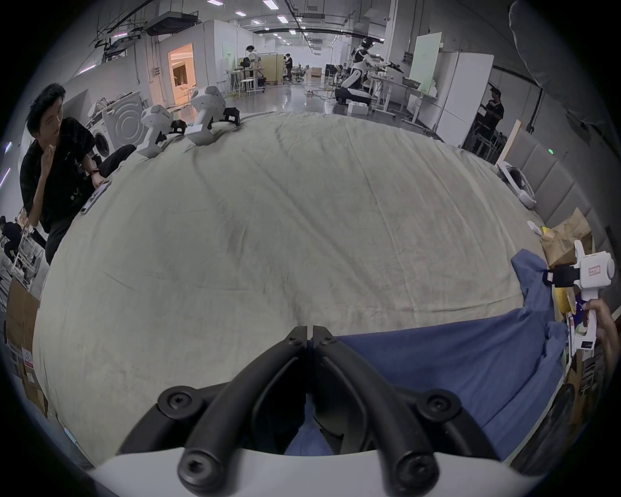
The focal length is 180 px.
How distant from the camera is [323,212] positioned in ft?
0.891

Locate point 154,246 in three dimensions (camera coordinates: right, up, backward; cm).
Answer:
(-23.4, 0.6, -21.1)

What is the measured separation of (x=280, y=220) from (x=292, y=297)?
0.373ft

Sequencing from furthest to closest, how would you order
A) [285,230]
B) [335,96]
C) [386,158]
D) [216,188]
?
[335,96], [386,158], [216,188], [285,230]

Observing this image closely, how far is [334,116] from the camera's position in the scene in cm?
61.4

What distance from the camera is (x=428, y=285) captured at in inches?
8.39

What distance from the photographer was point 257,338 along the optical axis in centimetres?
16.1

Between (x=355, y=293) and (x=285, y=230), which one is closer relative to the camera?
(x=355, y=293)

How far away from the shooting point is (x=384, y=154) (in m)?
0.429

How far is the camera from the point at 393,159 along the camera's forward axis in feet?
1.368

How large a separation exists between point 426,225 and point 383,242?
11.1 cm

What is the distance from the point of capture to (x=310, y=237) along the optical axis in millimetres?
241

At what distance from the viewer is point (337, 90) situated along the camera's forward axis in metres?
2.606

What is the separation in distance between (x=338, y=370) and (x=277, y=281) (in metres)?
0.141

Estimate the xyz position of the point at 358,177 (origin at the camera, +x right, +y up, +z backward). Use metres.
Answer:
(0.095, 0.143, -0.339)

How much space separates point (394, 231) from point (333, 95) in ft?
14.727

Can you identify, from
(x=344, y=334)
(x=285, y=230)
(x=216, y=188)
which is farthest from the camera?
(x=216, y=188)

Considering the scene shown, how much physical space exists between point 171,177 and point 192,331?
1.170 feet

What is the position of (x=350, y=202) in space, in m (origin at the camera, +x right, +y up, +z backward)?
(0.066, 0.079, -0.292)

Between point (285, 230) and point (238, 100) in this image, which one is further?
point (238, 100)

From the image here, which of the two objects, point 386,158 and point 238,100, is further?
point 238,100

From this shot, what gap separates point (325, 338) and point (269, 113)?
2.674 feet

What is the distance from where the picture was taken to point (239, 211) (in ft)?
0.847
